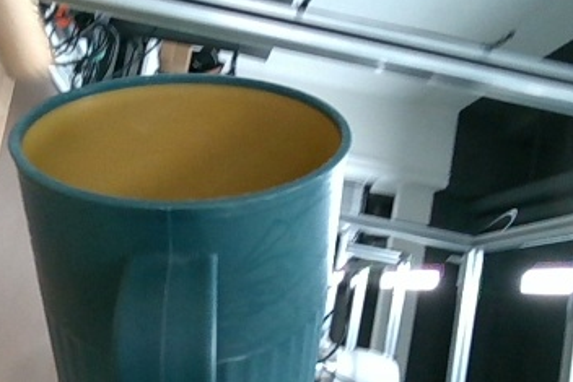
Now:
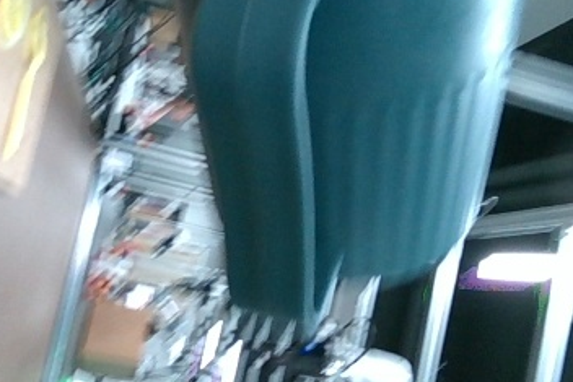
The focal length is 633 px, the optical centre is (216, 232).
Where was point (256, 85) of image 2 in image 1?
moved
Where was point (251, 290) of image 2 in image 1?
moved
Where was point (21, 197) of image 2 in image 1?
out of view
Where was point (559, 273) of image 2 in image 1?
out of view
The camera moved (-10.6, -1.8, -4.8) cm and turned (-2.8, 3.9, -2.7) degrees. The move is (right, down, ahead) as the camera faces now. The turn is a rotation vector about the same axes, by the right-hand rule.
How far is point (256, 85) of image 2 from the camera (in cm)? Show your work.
Same point in image 1: it moved, so can't triangulate
Depth ≈ 15.7 cm
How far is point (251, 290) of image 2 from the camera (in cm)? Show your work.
Same point in image 1: it moved, so can't triangulate
Depth ≈ 20.2 cm
